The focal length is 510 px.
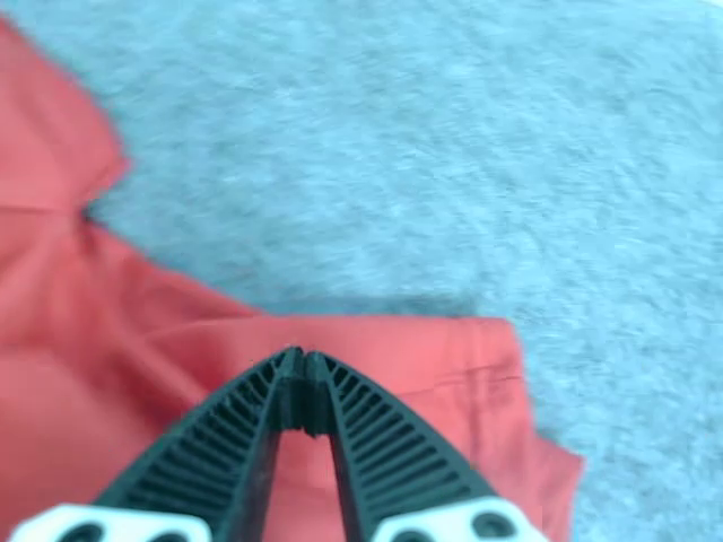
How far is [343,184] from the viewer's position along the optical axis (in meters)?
0.208

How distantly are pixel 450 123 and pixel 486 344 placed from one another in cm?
9.9

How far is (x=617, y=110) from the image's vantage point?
230 millimetres

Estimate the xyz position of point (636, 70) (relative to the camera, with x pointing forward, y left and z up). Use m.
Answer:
(0.240, -0.125, 0.094)

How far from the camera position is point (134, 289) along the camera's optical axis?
18.7 cm

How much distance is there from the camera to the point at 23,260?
18.7 cm

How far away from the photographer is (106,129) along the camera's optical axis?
0.696 feet

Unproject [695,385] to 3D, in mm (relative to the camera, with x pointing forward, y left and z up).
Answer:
(182, -116, -41)

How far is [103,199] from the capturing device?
20.0 centimetres

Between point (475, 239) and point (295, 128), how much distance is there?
89mm

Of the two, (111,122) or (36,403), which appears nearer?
(36,403)

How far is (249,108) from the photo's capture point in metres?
0.220

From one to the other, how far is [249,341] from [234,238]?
0.142 feet

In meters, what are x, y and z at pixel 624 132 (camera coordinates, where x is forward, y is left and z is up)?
(0.225, -0.112, 0.061)

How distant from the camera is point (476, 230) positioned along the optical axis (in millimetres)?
203

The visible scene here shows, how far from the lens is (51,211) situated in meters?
0.197

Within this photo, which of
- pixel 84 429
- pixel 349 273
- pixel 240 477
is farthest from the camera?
pixel 349 273

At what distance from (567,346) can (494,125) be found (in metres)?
0.100

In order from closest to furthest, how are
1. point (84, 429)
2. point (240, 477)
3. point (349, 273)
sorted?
1. point (240, 477)
2. point (84, 429)
3. point (349, 273)

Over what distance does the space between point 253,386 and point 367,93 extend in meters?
0.155

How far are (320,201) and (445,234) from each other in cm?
5.2

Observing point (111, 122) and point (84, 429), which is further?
point (111, 122)

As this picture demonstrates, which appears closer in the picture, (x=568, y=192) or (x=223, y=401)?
(x=223, y=401)
